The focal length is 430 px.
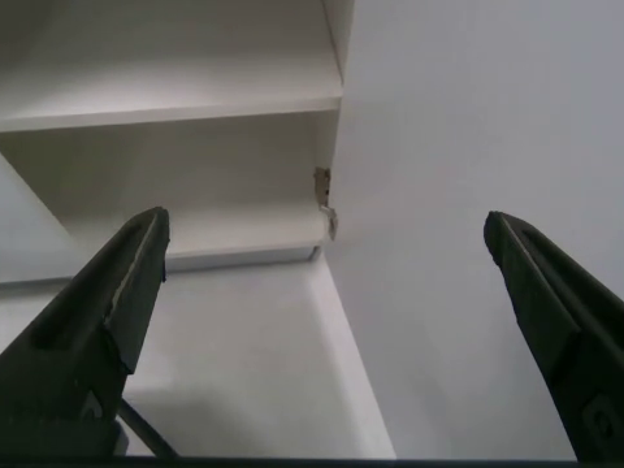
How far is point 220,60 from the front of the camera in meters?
0.522

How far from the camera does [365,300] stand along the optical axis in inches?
22.81

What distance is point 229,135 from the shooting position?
810 millimetres

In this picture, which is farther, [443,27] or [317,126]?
[317,126]

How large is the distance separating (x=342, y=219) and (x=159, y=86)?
11.78 inches

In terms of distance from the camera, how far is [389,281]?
0.475 m

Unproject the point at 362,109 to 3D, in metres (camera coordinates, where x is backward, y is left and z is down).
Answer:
(-0.452, -0.052, -0.132)

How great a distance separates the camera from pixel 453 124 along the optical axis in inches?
11.31

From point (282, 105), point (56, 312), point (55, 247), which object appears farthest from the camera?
point (55, 247)

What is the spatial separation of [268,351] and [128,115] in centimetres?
44.2

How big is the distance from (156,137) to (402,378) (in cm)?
61.4

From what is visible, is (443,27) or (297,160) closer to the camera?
(443,27)

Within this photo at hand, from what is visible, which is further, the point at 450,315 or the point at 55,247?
the point at 55,247

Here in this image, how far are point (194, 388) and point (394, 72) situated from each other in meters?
0.577

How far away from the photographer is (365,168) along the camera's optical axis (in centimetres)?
47.5

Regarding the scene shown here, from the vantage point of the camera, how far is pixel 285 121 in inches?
32.43

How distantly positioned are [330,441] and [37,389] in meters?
0.662

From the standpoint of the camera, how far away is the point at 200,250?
70.2 centimetres

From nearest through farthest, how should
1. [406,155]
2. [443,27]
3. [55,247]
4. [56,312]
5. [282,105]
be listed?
[56,312] < [443,27] < [406,155] < [282,105] < [55,247]

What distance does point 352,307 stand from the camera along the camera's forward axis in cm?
66.4

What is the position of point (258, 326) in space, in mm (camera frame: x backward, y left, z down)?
(-750, 97, 163)

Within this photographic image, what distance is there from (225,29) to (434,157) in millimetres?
377

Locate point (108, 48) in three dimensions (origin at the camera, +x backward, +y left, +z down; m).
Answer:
(-0.525, 0.258, -0.235)
